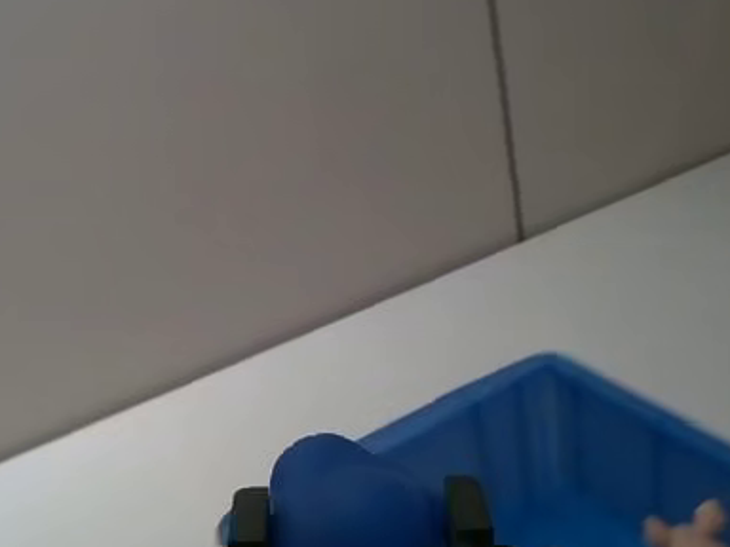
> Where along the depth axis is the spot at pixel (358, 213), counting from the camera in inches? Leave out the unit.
22.0
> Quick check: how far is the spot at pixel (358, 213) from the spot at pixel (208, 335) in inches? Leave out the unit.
5.6
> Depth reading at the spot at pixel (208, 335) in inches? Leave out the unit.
20.7
